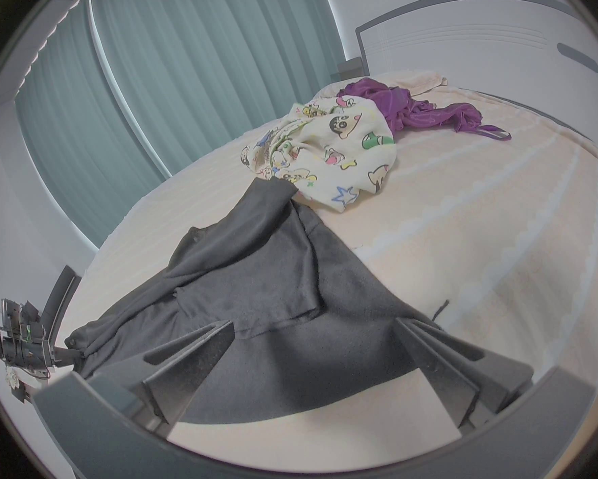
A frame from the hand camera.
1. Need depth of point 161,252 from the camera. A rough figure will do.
29 centimetres from the camera.
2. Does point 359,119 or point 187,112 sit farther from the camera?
Point 187,112 lies farther out.
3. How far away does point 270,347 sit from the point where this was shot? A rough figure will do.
It's about 11 centimetres away.
